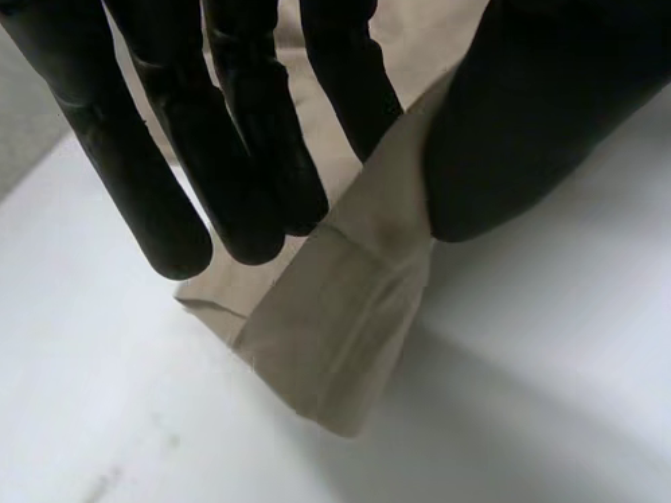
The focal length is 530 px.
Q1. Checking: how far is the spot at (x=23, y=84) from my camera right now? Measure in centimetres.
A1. ~67.8 cm

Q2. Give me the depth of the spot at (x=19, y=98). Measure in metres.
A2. ~0.680 m

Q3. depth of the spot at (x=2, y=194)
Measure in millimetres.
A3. ~698 mm

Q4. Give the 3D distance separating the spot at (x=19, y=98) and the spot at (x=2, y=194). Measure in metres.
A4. ~0.129 m

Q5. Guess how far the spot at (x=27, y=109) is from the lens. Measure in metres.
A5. ~0.690 m

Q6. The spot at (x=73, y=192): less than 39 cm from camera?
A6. no

